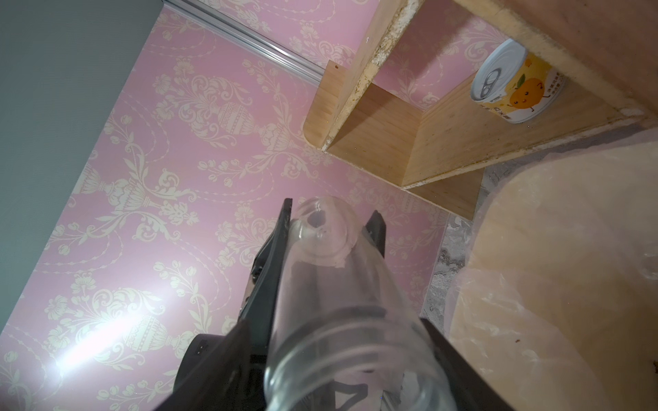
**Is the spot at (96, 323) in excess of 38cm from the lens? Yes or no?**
Yes

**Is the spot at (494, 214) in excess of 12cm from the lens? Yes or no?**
Yes

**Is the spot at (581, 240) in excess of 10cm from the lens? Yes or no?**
Yes

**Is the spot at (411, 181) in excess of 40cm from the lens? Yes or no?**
Yes

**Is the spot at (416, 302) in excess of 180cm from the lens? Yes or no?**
No

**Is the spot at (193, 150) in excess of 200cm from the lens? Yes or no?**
No

